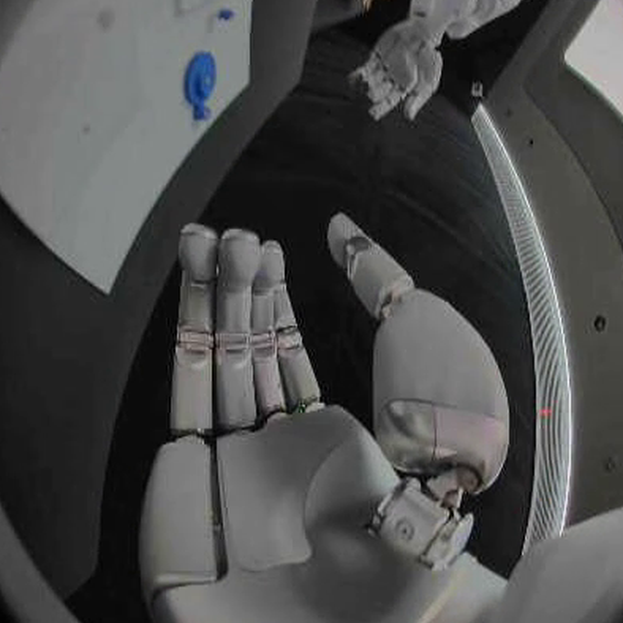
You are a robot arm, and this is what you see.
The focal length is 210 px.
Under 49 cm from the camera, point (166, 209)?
yes
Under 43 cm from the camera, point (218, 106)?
yes
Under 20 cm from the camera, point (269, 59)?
no
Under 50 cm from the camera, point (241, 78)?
yes
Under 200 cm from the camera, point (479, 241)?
yes
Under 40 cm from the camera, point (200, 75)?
yes
